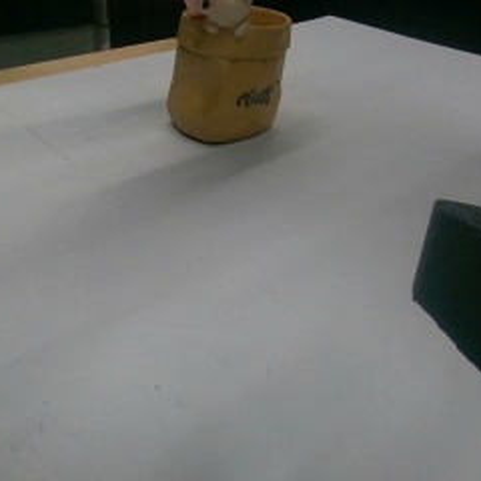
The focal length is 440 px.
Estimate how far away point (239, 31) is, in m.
0.267
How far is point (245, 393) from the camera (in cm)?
15.9
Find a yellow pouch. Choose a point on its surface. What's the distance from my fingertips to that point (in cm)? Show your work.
Where the fingertips would meet: pixel (198, 222), depth ~ 10.8 cm
Yellow pouch: pixel (229, 75), depth ~ 28.3 cm
Ahead = object depth - fingertip depth = 28.3 - 10.8 = 17.5 cm
Right of the fingertips ~ 2.8 cm
Down from the fingertips ~ -10.4 cm
Distance = sqrt(ahead**2 + right**2 + down**2) = sqrt(17.5**2 + 2.8**2 + (-10.4)**2) = 20.5 cm
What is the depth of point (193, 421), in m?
0.150
